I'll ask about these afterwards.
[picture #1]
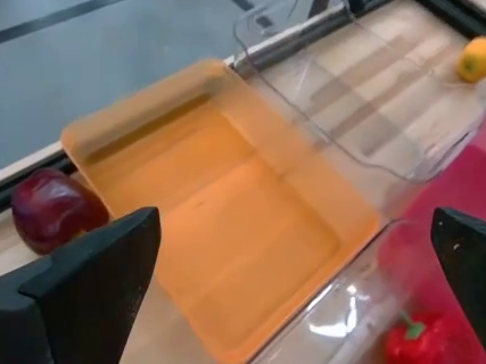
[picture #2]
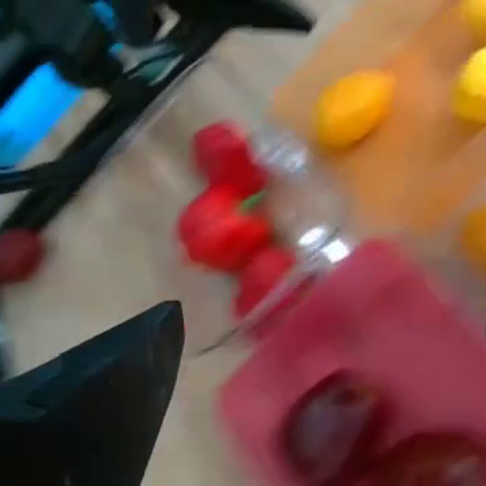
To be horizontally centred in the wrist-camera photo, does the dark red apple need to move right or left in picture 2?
Left.
